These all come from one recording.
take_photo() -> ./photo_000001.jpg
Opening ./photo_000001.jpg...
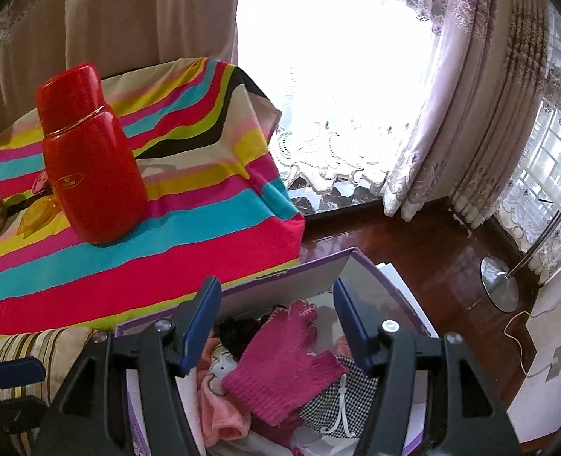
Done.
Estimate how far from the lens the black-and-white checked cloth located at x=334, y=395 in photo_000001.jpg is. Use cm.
20.9
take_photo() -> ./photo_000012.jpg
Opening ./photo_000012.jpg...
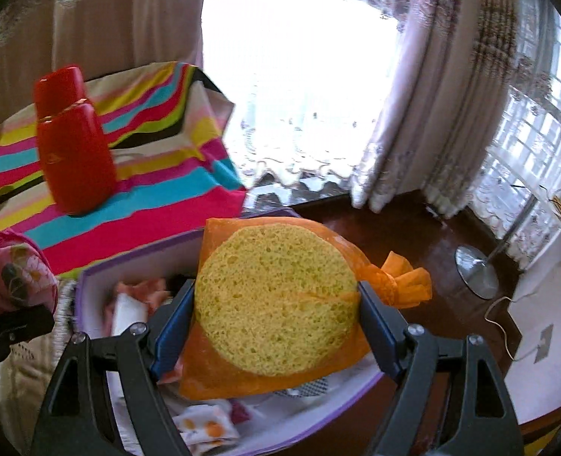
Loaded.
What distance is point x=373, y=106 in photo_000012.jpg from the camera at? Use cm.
95.6
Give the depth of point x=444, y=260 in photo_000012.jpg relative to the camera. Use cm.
113.4
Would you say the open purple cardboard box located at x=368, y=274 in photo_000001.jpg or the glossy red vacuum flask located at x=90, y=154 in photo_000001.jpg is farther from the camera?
open purple cardboard box
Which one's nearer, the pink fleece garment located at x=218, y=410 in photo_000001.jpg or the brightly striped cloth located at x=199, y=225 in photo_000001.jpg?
pink fleece garment
